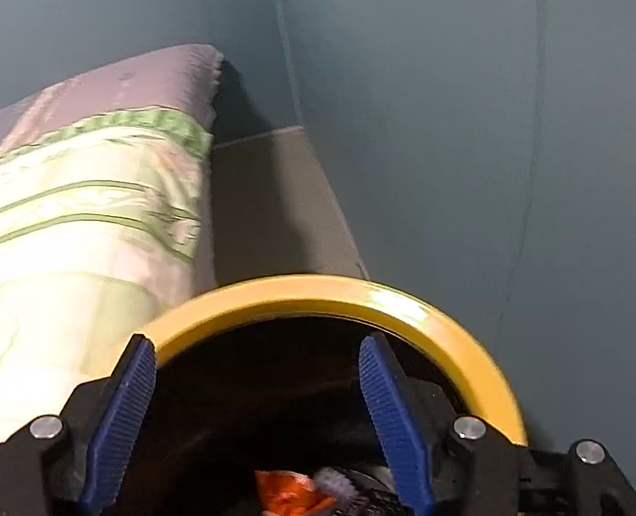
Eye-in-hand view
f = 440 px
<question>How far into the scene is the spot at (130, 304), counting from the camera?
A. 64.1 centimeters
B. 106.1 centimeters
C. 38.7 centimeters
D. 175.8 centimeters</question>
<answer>C.</answer>
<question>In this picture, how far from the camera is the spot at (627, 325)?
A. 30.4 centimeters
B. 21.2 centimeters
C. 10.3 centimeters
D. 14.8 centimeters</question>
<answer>B.</answer>
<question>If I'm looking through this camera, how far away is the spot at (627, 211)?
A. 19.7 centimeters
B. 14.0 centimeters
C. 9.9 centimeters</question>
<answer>A.</answer>
